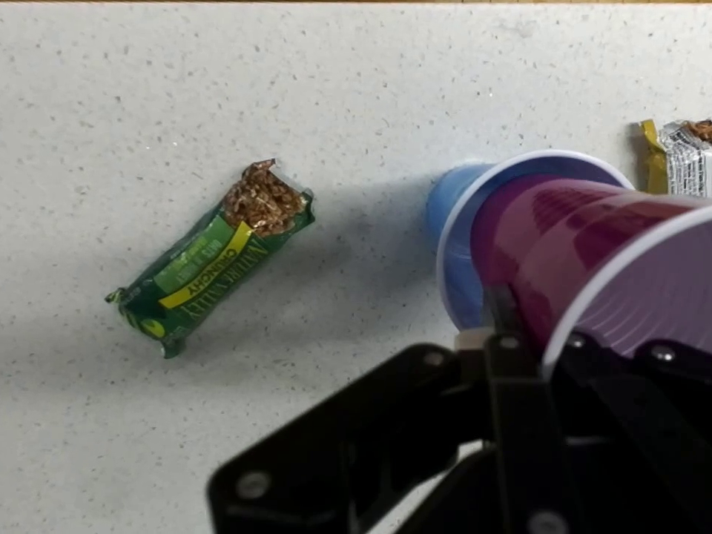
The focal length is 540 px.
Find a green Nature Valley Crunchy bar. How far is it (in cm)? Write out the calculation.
Position in the image: (204, 271)
Endpoints: (137, 329), (289, 182)
Span in pixels = √((289 − 137)² + (329 − 182)²) = 211 px
Physical span ≈ 12.0 cm
Distance = focal length × physical span ÷ span in pixels = 540 × 12.0 ÷ 211 = 30.7 cm
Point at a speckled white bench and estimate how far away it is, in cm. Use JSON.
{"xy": [67, 437], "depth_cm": 33.7}
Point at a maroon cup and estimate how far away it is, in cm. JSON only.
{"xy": [563, 238], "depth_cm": 14.7}
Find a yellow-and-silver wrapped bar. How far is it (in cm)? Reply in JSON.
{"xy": [694, 159], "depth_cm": 32.1}
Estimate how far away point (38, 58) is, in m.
0.28
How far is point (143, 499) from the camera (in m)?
0.36
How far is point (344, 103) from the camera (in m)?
0.31
